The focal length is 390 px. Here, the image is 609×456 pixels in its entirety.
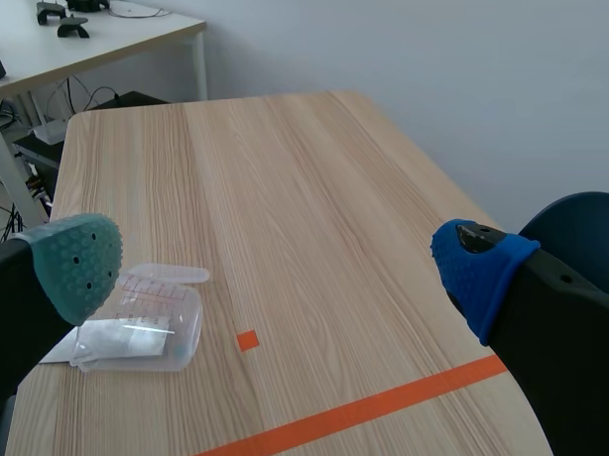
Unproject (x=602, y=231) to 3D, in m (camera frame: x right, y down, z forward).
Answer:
(0.391, 0.005, 0.493)

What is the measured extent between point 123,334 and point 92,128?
448 mm

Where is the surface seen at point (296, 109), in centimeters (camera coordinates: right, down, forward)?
(-1.7, -24.0, 78.2)

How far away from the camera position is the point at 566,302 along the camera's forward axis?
7.2 centimetres

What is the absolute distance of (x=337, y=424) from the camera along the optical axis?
1.126ft

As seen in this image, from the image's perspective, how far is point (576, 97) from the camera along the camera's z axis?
842 mm

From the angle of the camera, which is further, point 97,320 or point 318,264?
point 318,264

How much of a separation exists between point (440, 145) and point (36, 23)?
1.141m

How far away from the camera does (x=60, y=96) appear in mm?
1474

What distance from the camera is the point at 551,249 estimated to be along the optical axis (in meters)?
0.535

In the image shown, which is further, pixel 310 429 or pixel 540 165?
pixel 540 165

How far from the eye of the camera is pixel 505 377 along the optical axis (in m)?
0.381

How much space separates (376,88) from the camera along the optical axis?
1.033 m

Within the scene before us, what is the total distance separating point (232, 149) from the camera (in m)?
0.665

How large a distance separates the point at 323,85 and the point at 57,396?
0.963 meters

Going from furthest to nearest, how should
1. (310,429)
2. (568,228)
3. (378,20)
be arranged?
(378,20) > (568,228) > (310,429)

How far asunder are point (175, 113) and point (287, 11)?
1.602 feet

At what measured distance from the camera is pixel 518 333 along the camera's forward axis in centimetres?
8.6

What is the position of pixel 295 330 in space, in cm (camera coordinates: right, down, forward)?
(-1.0, 10.8, 41.2)

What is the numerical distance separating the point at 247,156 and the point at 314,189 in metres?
0.140

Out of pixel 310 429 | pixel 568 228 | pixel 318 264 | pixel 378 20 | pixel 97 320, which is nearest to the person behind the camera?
pixel 310 429

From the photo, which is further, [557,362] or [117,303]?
[117,303]

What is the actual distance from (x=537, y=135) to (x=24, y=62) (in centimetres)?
118.3
